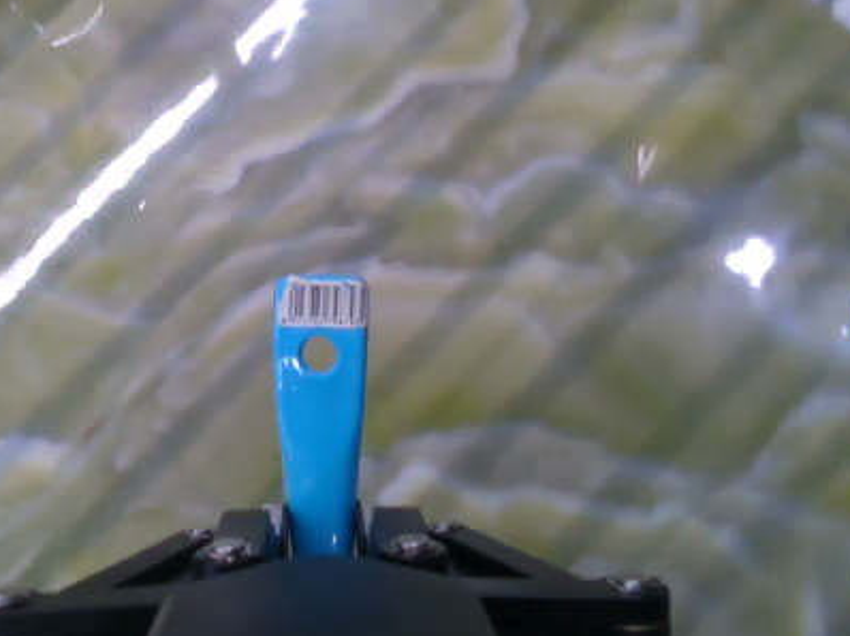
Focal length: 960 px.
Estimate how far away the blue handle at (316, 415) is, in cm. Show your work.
Real size: about 1.4 cm
Edges: (276, 415), (361, 415)
Size in pixels = 361 - 276 = 85 px
Distance = focal length * real size / size in pixels = 960 * 1.4 / 85 = 15.8 cm
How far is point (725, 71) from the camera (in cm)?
34.8
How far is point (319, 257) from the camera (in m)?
0.353
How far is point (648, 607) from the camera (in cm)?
12.0
